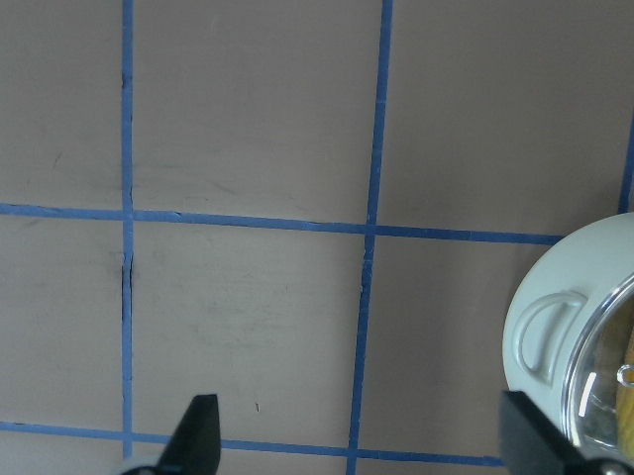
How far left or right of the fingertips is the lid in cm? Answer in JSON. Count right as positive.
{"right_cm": 22.2}
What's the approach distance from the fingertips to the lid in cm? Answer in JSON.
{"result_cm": 19.7}
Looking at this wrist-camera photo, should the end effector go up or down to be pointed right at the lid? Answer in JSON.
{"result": "down"}
